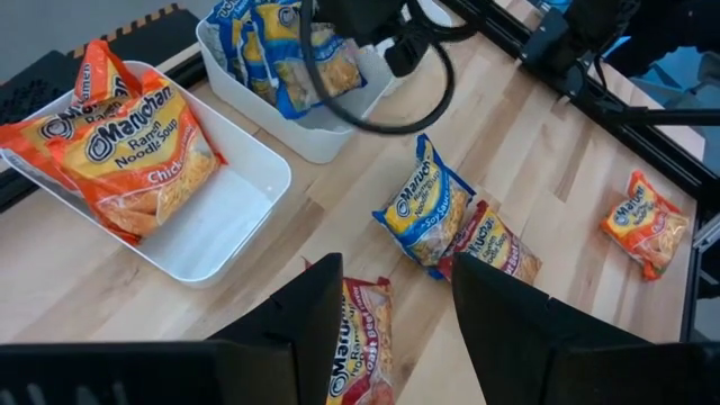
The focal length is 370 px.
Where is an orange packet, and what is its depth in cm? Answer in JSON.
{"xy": [646, 224], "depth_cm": 53.7}
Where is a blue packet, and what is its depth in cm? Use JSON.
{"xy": [276, 16], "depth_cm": 36.0}
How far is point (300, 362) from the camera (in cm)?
6.2
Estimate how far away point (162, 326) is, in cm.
33.2
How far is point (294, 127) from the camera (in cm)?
41.2
